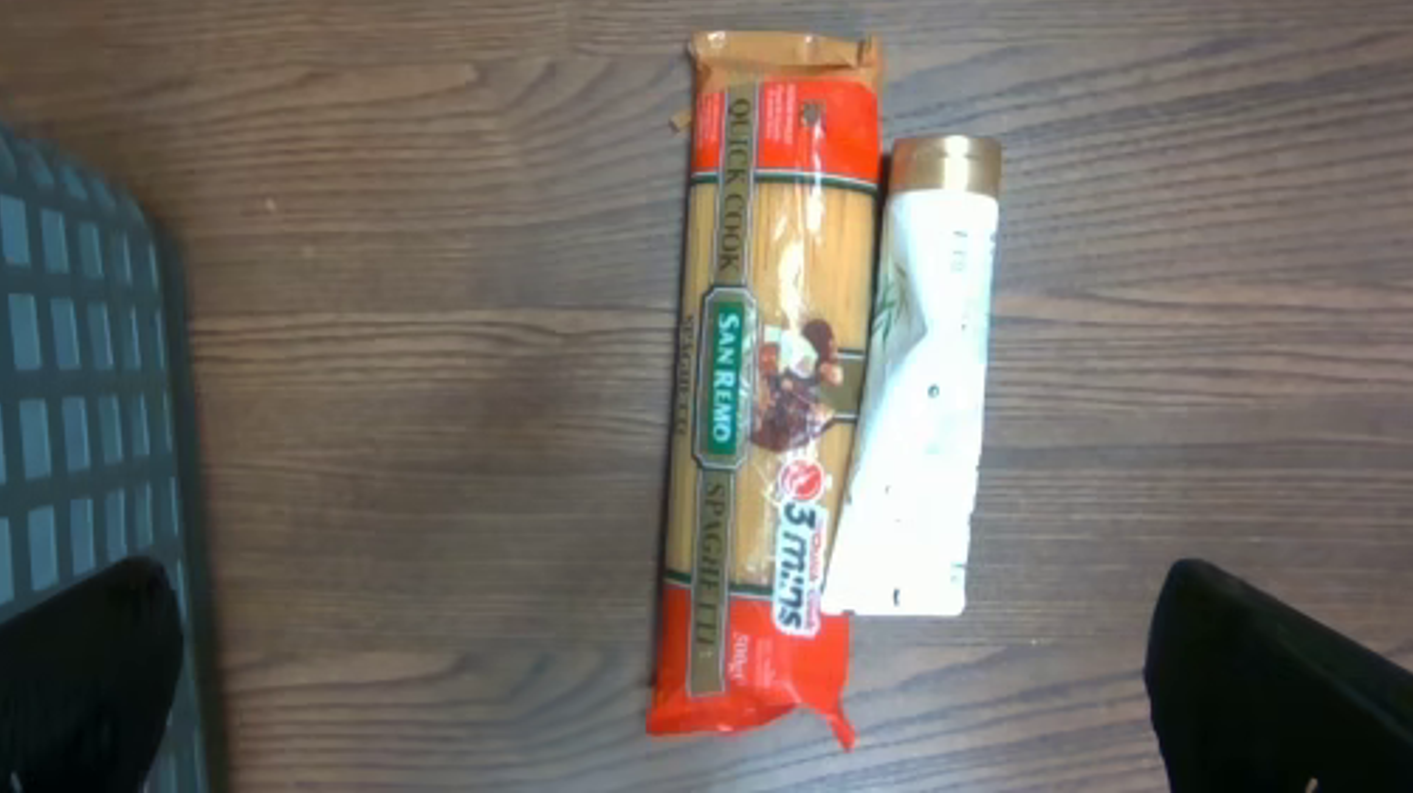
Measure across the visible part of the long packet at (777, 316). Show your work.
Physical size ≈ 30.9 cm
Endpoints: (751, 726), (795, 36)
Size in the image = √((795 − 751)² + (726 − 36)²) = 691 px
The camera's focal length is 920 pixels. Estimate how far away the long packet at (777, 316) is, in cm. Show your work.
Distance = focal length × physical size ÷ size in the image = 920 × 30.9 ÷ 691 = 41.1 cm
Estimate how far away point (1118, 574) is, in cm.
42.0
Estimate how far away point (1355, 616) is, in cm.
41.3
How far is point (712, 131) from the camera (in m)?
0.42
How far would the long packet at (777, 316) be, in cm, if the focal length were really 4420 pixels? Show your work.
Distance = focal length × physical size ÷ size in the image = 4420 × 30.9 ÷ 691 = 197.7 cm
